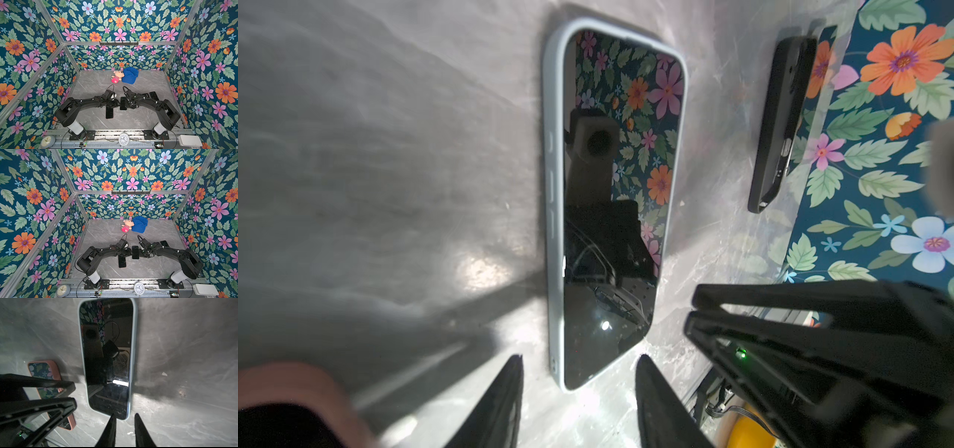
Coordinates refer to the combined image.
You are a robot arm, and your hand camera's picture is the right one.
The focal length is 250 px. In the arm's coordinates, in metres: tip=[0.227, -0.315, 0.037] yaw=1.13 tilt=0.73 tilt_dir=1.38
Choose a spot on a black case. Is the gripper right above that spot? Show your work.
Black case: pixel (780, 115)
Spot straight below the gripper: (541, 334)
Offset right in the image: about 0.273 m
Offset up in the image: about 0.102 m
Image right, in the arm's axes = (cos(yaw), sin(yaw)) = (cos(1.13), sin(1.13)) = (0.427, 0.904)
Image up, in the arm's axes = (-sin(yaw), cos(yaw)) = (-0.904, 0.427)
Move = offset right * image right + offset up * image up = 0.273 * (0.427, 0.904) + 0.102 * (-0.904, 0.427) = (0.024, 0.290) m
New position = tip + move = (0.227, -0.315) + (0.024, 0.290) = (0.251, -0.025) m
Distance to move = sqrt(0.024^2 + 0.290^2) = 0.291 m
Lined up (within 0.02 m)? 0.291 >= 0.02, so no
